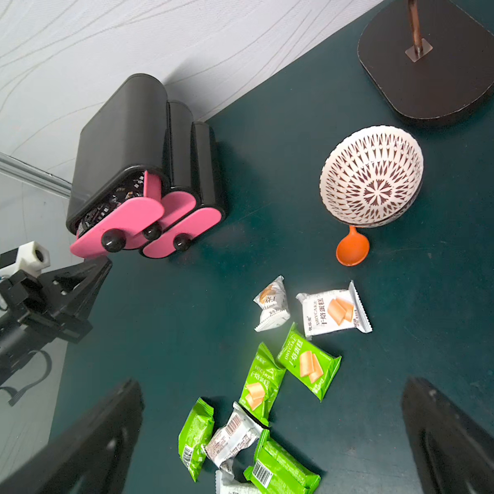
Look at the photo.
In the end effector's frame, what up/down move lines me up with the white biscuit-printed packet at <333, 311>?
13.0 centimetres down
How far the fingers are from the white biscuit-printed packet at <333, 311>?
25.3 centimetres
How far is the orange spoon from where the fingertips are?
28.2 centimetres
